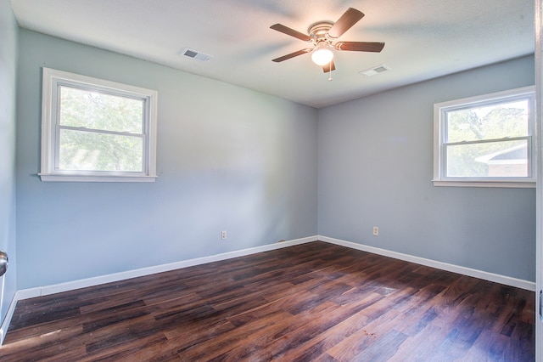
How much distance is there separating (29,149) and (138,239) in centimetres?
142

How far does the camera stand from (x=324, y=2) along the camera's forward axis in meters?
2.26

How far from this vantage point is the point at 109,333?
2.15 meters

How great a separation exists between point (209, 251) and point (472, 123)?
3872 mm

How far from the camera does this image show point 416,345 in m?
2.05

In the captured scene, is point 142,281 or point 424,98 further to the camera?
point 424,98

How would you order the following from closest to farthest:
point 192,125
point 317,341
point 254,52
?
point 317,341, point 254,52, point 192,125

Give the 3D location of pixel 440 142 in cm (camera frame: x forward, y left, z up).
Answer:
(375, -229, 52)

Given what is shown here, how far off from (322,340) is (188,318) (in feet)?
3.74

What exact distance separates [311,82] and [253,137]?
1.22 m

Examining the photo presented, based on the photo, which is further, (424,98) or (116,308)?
(424,98)

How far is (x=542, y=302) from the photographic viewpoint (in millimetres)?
699

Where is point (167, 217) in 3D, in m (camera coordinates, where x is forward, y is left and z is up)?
(3.55, 1.33, -0.47)

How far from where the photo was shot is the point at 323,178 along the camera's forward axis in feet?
17.5

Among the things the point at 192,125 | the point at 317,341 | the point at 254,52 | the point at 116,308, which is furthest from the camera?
the point at 192,125

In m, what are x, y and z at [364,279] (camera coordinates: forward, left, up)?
(3.35, -1.12, -1.18)

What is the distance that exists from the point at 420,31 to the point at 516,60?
4.81 ft

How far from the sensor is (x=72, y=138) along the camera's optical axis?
2.96 m

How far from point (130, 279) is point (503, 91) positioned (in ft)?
16.0

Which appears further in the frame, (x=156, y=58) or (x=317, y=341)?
(x=156, y=58)

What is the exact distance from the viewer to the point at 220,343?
2.03m

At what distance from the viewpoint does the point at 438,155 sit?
12.4ft

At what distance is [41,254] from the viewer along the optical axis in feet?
9.11
